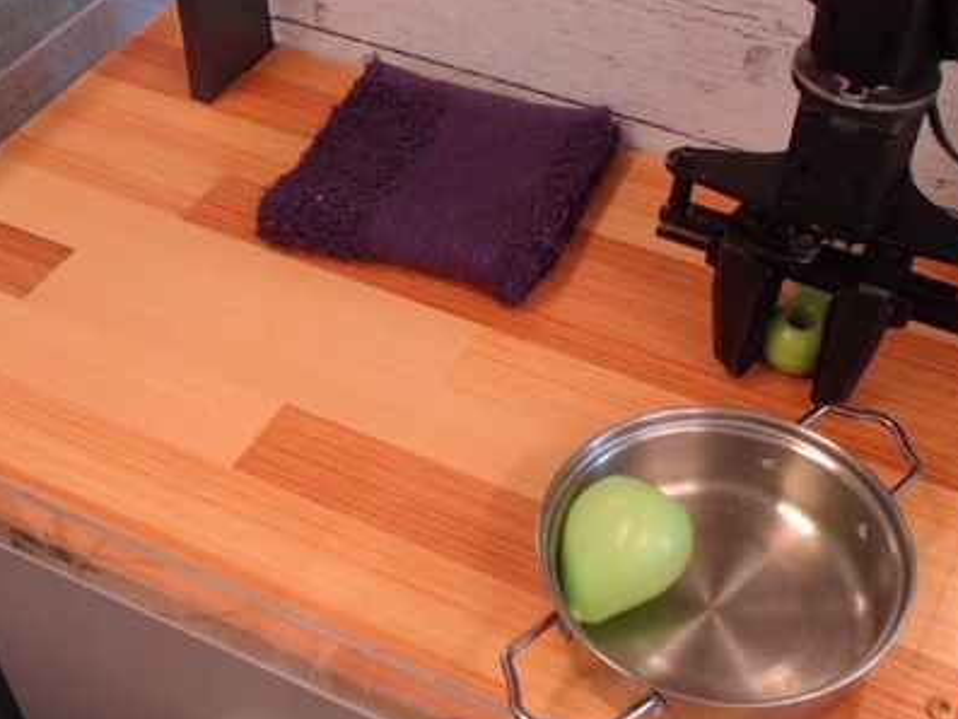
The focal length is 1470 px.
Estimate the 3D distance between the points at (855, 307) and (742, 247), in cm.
3.8
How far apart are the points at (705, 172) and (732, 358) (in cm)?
6.3
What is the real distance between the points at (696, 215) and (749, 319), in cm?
3.6
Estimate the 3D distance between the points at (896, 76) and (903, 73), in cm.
0.2
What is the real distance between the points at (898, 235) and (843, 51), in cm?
5.9
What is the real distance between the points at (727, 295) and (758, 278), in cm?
1.3
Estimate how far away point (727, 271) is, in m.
0.449
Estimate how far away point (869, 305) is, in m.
0.431
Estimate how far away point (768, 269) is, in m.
0.445
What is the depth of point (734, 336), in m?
0.463
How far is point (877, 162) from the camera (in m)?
0.407
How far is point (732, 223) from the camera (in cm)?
44.7
